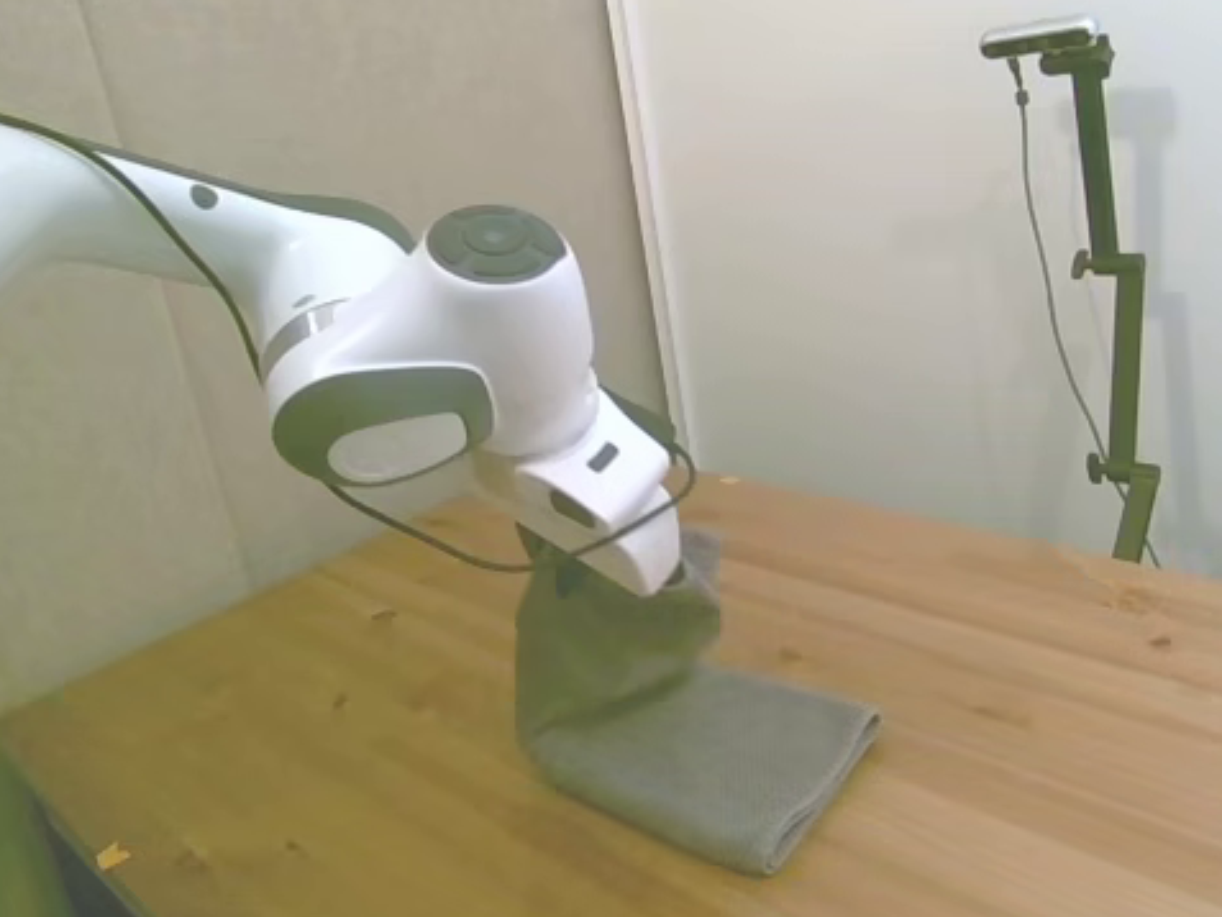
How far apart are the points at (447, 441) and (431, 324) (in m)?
0.064
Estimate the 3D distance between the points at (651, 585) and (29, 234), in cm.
37.9
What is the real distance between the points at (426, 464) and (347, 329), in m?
0.081
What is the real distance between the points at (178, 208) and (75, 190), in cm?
5.3
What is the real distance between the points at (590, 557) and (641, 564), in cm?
5.9
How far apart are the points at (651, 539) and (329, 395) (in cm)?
21.5
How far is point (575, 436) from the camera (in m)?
0.583
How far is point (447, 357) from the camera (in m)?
0.506
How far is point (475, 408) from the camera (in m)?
0.517
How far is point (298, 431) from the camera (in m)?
0.492
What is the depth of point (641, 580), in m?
0.625
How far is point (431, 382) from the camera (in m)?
0.502
